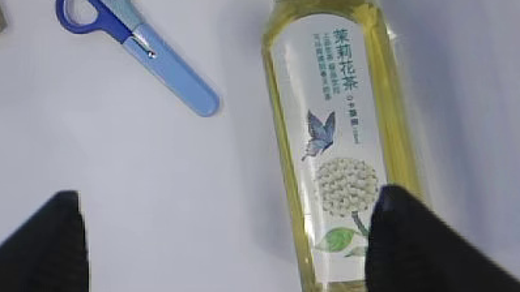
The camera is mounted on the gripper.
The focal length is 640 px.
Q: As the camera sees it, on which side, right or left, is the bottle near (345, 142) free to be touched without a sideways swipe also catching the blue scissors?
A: right
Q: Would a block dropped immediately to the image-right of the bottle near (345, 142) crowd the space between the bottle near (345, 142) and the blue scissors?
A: no
